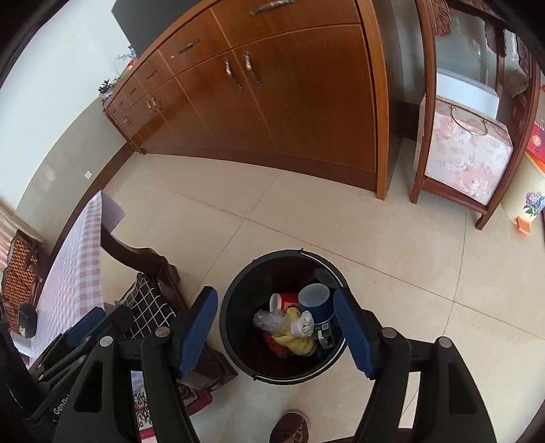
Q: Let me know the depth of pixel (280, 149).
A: The distance between the lens and pixel (280, 149) is 76.0 centimeters.
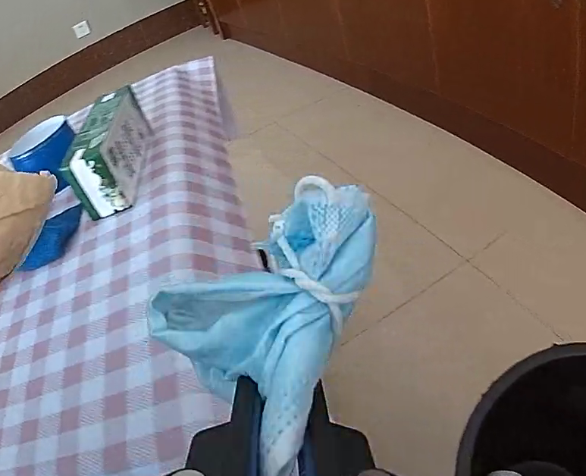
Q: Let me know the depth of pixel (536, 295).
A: The distance between the lens and pixel (536, 295) is 70.5 centimeters.
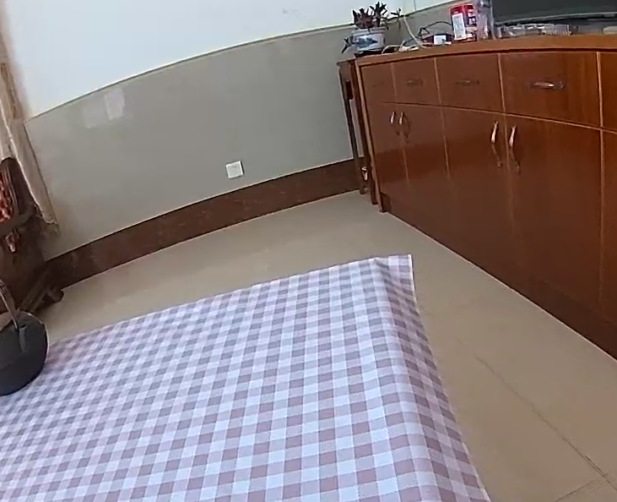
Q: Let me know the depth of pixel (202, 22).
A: The distance between the lens and pixel (202, 22) is 260.9 centimeters.
